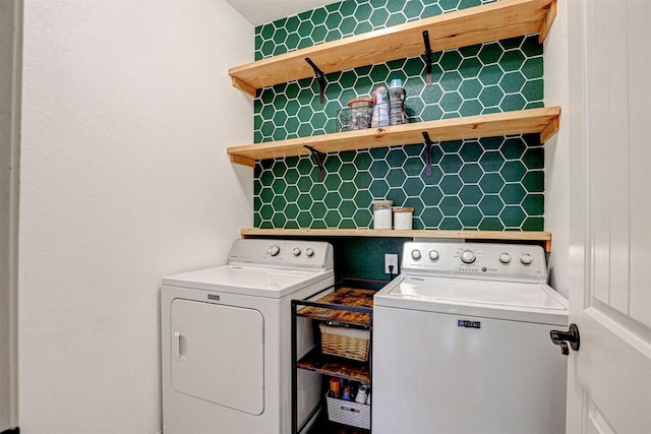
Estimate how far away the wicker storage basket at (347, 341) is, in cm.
156.0
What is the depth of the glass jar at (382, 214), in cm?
189.0
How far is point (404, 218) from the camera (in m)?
1.861
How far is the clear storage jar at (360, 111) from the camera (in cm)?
190.3
